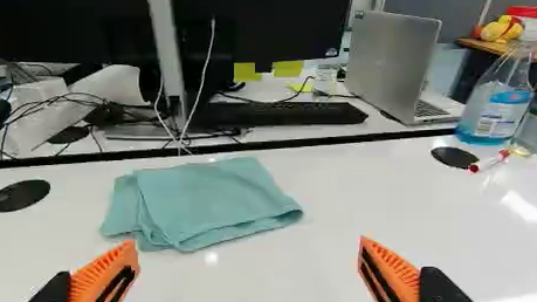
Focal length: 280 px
Query: Where should a text box go to avoid covering the silver laptop, left or right?
Result: left
Query: If the spray bottle at (500, 98) rolls and bumps the silver laptop, does the silver laptop get pushed right or left as the camera sees it?
Result: left
Query: After rotating the image 180 degrees, would the silver laptop be shown lower than the spray bottle at (500, 98)?
Result: yes
Query: If the blue-green cloth towel at (185, 208) were pushed sideways toward the image's nearest edge, would it go right or left?
Result: left
